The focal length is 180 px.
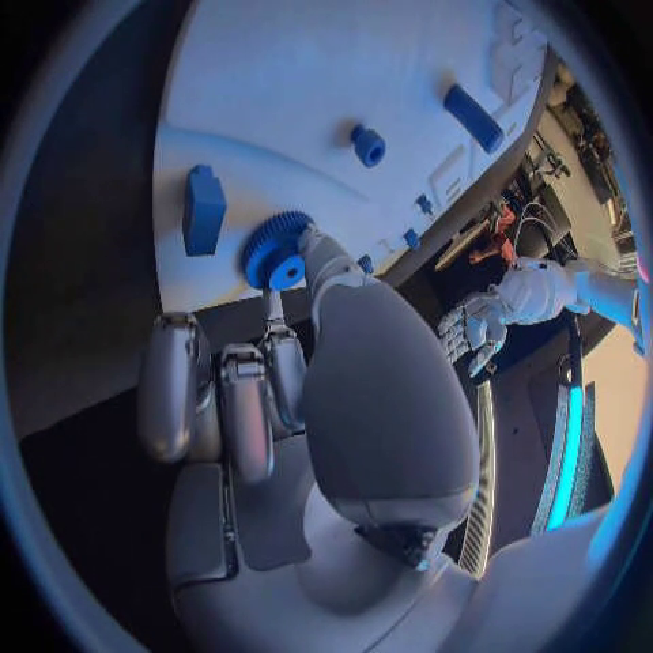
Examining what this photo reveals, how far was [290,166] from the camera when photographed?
0.082m

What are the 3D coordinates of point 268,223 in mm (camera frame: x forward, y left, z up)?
(105, 33, 51)

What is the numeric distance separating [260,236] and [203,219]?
0.052 metres

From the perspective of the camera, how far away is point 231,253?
0.110m

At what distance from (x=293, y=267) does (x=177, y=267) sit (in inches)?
2.98

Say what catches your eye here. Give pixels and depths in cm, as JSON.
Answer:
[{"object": "gear", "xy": [278, 250], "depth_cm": 11.4}]

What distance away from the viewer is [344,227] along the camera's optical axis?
163 millimetres

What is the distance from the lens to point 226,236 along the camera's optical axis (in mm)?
95

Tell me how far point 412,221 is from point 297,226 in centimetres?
21.1

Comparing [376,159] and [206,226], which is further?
[376,159]

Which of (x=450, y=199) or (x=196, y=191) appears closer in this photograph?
(x=196, y=191)

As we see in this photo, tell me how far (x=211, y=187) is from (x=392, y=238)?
25.4 centimetres

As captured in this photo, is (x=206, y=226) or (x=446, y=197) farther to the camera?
(x=446, y=197)

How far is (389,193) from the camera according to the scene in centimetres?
15.1

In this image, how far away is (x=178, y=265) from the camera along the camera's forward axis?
87mm

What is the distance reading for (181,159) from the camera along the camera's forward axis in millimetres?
48

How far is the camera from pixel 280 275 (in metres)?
0.123

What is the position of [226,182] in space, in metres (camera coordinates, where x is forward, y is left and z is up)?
(0.069, 0.044, 0.053)
